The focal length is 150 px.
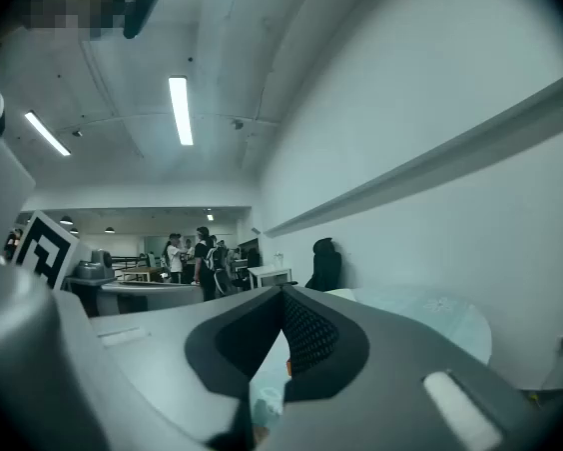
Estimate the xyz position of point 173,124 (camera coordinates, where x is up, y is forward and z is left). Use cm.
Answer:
(163.5, 186.8, 181.2)

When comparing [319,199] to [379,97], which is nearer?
[379,97]

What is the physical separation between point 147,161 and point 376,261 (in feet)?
14.433

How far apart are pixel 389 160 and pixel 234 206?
10.097 feet

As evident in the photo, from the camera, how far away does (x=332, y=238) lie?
58.32 inches

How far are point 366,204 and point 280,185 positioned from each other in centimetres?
145.5

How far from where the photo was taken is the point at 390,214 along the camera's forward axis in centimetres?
89.2

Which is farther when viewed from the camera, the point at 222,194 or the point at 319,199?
the point at 222,194

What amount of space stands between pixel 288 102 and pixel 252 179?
2025 millimetres

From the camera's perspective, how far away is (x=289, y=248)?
2442 mm

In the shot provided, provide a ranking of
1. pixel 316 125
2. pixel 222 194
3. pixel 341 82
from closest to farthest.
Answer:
pixel 341 82 → pixel 316 125 → pixel 222 194

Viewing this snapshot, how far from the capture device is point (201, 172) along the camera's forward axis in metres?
3.045

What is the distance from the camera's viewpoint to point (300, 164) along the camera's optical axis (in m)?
1.664

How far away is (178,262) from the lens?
8.786 feet

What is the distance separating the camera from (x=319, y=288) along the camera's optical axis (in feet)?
4.255

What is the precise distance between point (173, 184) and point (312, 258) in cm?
319.1

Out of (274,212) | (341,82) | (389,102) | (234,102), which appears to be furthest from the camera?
(274,212)

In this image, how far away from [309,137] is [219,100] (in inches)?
53.89

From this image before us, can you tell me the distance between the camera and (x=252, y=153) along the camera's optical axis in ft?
9.465

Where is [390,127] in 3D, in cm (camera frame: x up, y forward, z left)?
(56.6, 66.0, -64.5)

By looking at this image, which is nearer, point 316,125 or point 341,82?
point 341,82

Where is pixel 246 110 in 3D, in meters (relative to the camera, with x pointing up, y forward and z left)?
(1.648, 1.801, 0.522)

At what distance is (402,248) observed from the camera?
0.823 m
